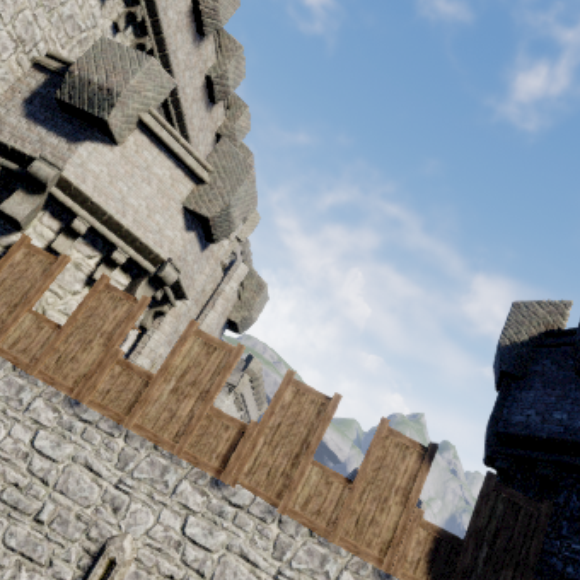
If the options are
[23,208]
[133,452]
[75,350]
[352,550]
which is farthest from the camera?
[23,208]

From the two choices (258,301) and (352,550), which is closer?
(352,550)

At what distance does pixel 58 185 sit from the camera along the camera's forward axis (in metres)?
11.6

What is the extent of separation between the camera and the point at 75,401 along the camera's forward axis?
9.96 metres

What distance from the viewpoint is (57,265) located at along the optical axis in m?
11.0

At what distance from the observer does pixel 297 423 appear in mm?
9764

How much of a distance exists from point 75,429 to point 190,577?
3.14m

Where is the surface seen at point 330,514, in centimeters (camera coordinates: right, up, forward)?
(69, -370, 918)

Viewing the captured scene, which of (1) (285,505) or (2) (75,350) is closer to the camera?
(1) (285,505)

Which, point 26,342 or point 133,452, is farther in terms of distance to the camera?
point 26,342

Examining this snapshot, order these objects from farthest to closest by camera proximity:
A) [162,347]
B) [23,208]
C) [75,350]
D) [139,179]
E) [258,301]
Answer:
[258,301], [162,347], [139,179], [23,208], [75,350]

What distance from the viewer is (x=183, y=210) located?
43.3ft

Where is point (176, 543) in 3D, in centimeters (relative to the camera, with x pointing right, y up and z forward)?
(-179, -404, 904)

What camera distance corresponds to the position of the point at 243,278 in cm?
1861

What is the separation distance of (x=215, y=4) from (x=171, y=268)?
350 inches

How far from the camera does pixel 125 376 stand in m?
10.1

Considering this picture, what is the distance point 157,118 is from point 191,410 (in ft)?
22.3

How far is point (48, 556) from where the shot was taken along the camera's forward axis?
8.99m

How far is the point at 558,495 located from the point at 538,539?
1435mm

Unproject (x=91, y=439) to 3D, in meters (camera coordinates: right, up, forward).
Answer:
(-3.38, -2.54, 9.70)

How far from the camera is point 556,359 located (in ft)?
37.0

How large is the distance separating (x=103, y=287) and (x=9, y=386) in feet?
7.67

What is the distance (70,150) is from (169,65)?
6.33 metres
